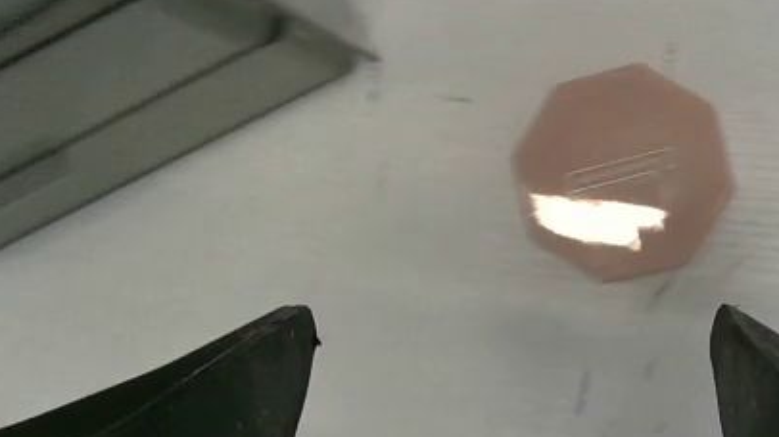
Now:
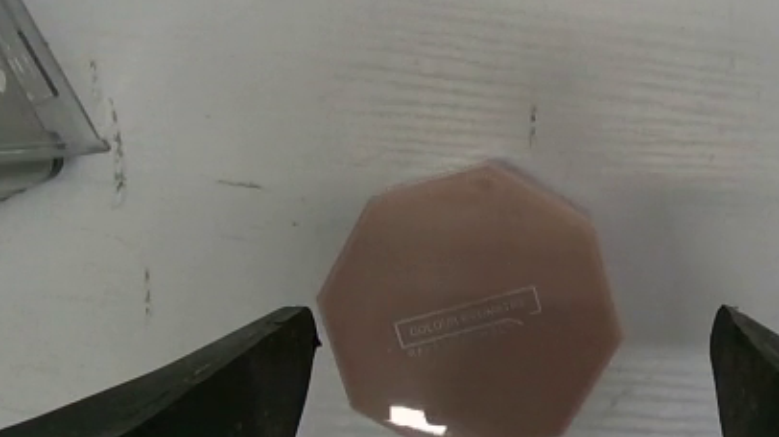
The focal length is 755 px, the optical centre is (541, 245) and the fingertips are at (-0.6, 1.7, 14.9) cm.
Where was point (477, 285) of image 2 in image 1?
[628, 146]
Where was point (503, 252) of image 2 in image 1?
[648, 121]
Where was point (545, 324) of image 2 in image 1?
[677, 177]
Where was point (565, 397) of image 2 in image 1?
[691, 234]
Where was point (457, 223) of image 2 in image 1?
[615, 100]
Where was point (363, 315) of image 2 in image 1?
[544, 167]
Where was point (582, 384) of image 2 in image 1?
[705, 223]
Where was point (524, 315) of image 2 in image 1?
[662, 169]
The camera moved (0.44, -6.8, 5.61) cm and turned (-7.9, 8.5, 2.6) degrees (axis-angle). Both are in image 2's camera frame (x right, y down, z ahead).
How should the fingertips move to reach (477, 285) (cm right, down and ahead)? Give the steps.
Match in image 1: (628, 146)
Lens distortion: small
With the camera's turn undone = (628, 146) rotated by (7.9, -8.5, -2.6) degrees = (509, 37)
Disparity in y = 37 - 285 = -248 px
Pixels from centre = 37 - 245 = -208 px
Depth = (focal length * move down - pixels from centre * move ahead) / disparity = (755 * (-6.8) - (-208) * 5.61) / (-248) = (-5134 - (-1166.88)) / (-248) = -3967.12 / (-248) = 16.0 cm
Right of the camera = (x - centre x) * depth / focal length = (477 - 541) * 16.0 / 755 = -1.4 cm
Down from the camera = (y - centre y) * depth / focal length = (285 - 245) * 16.0 / 755 = 0.8 cm
Offset = (right, down, depth) - fingertips = (-1.4, 0.8, 16.0) - (-0.6, 1.7, 14.9) = (-0.8, -0.9, 1.1) cm
Is that point where the fingertips would close? maybe
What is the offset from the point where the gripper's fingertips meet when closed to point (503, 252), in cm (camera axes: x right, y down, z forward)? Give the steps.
Match in image 1: (648, 121)
Lens distortion: small
With the camera's turn undone = (648, 121) rotated by (7.9, -8.5, -2.6) degrees = (529, 10)
Disparity in y = 10 - 252 = -242 px
Pixels from centre = 10 - 245 = -235 px
Depth = (focal length * move down - pixels from centre * move ahead) / disparity = (755 * (-6.8) - (-235) * 5.61) / (-242) = (-5134 - (-1318.35)) / (-242) = -3815.65 / (-242) = 15.8 cm
Right of the camera = (x - centre x) * depth / focal length = (503 - 541) * 15.8 / 755 = -0.8 cm
Down from the camera = (y - centre y) * depth / focal length = (252 - 245) * 15.8 / 755 = 0.1 cm
Offset = (right, down, depth) - fingertips = (-0.8, 0.1, 15.8) - (-0.6, 1.7, 14.9) = (-0.2, -1.6, 0.9) cm
Is that point where the fingertips would close? no
